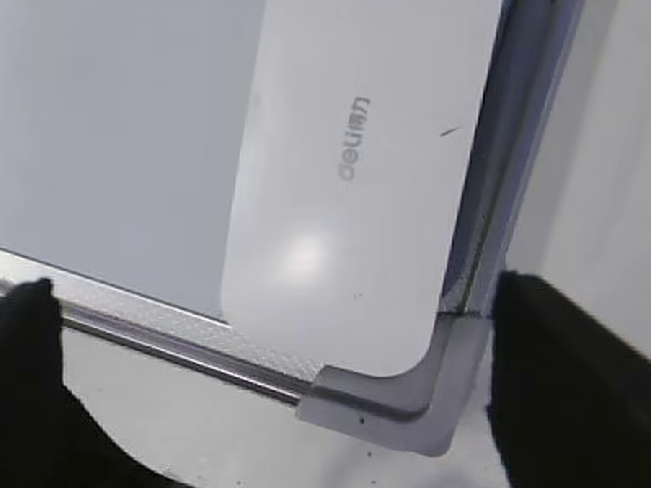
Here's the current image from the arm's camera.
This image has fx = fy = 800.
The distance from the camera to the eraser is 22.1 centimetres.
The lateral shift required before the jaws line up with the eraser is 2.8 centimetres to the right.
